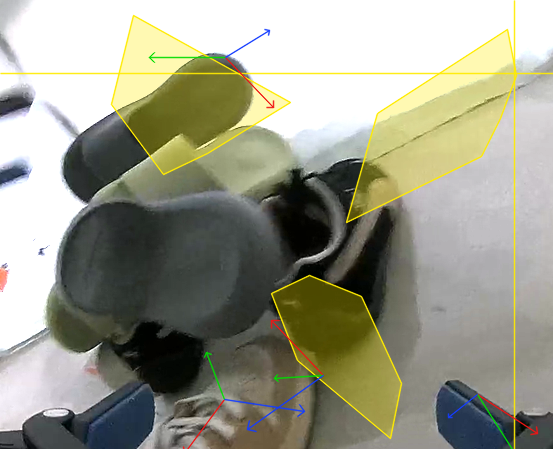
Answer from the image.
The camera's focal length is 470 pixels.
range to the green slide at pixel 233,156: 52.6 cm
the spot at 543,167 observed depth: 36.0 cm
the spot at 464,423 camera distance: 10.6 cm
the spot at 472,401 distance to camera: 10.6 cm
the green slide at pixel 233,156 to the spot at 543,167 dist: 32.4 cm
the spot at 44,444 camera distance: 7.1 cm
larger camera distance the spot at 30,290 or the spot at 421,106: The spot at 30,290
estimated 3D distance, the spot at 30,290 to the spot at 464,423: 73.5 cm
